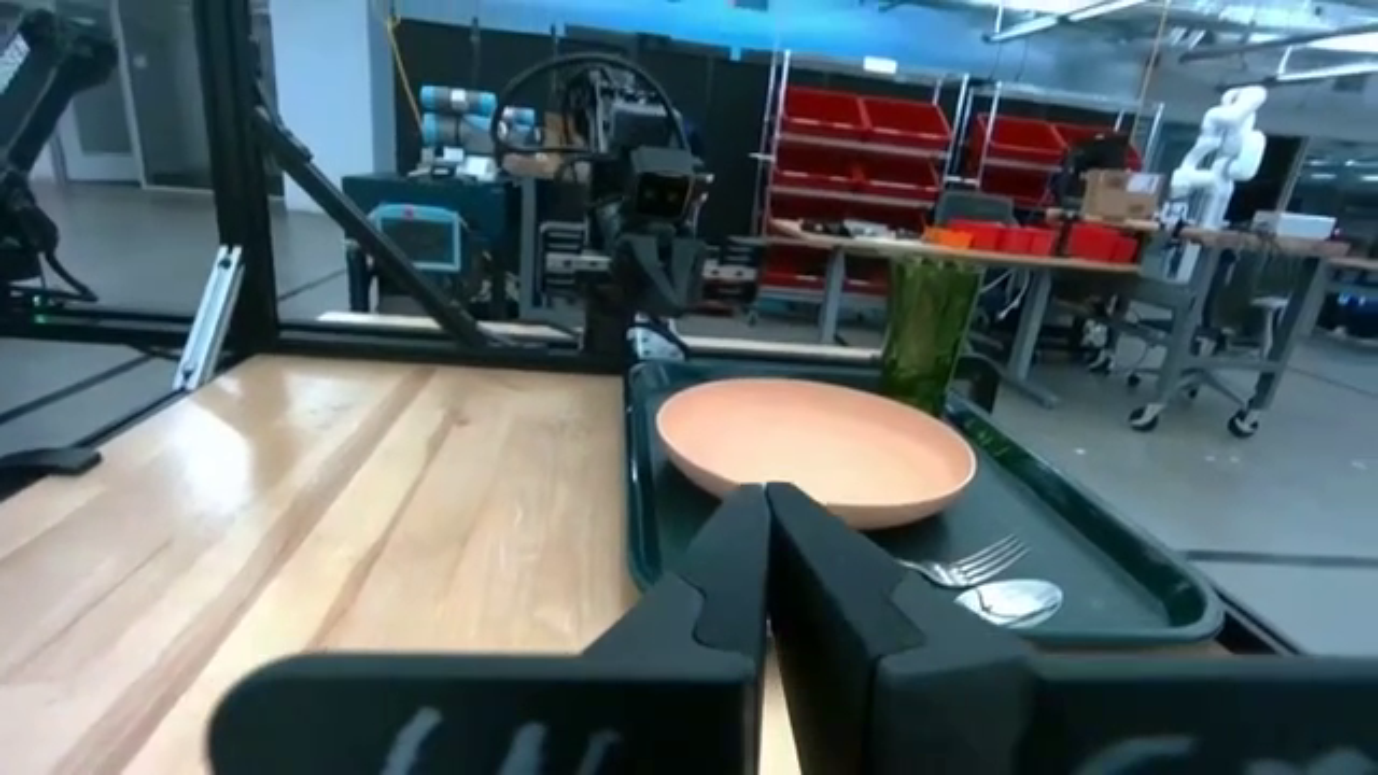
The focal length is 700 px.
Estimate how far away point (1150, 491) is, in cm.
253.9
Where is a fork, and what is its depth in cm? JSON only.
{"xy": [969, 571], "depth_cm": 42.8}
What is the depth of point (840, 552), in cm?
7.9
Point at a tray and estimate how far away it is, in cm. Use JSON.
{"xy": [1142, 601], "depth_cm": 41.2}
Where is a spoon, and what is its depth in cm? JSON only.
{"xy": [1017, 603], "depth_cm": 38.4}
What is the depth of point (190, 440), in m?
0.489
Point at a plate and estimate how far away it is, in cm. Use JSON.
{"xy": [825, 438], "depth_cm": 59.5}
